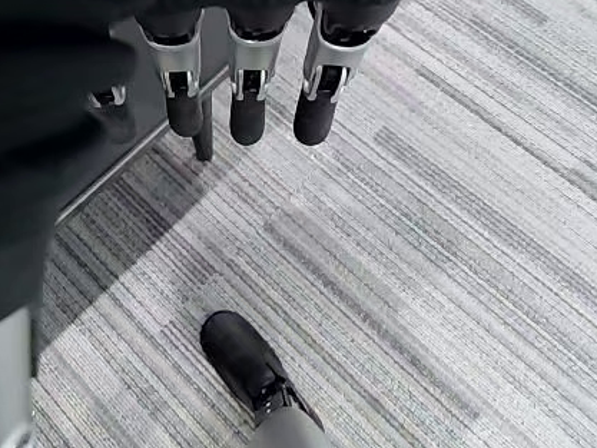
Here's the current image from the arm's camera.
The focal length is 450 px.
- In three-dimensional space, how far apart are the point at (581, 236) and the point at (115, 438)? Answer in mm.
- About 616 mm
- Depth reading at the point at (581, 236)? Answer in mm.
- About 638 mm
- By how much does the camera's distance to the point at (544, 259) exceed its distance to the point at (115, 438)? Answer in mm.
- About 119 mm
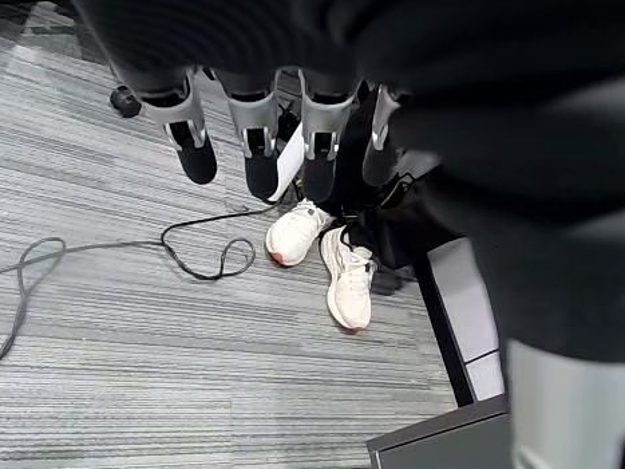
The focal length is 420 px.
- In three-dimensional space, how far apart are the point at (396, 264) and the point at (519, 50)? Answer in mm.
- About 780 mm
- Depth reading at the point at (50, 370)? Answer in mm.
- About 536 mm
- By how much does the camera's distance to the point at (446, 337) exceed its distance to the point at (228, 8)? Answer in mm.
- About 856 mm
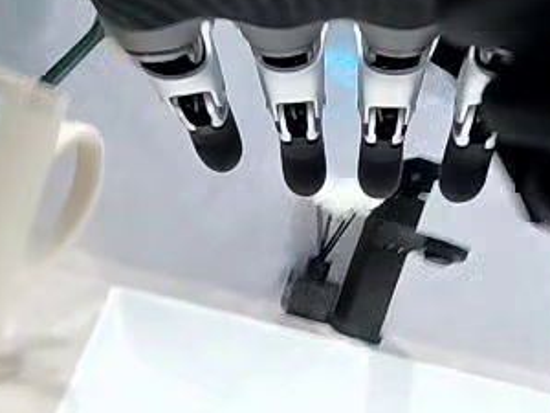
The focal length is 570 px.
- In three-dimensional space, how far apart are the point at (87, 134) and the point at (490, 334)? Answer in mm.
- About 519 mm
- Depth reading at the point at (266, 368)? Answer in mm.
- About 447 mm
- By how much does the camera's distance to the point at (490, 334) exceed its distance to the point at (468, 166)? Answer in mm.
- About 431 mm
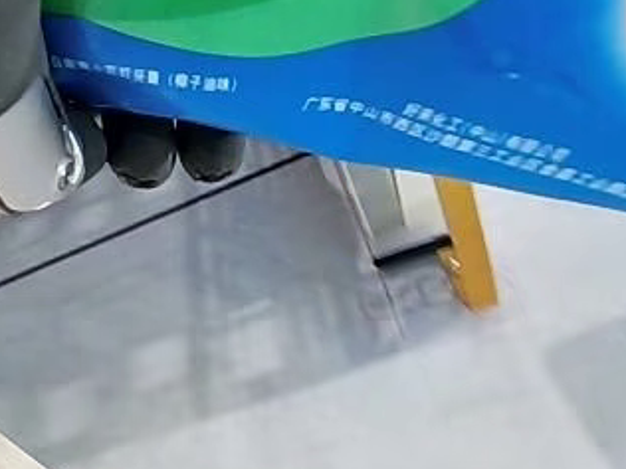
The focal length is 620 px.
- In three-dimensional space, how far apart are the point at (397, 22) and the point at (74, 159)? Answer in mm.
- About 56 mm
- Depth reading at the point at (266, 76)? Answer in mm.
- About 92 mm
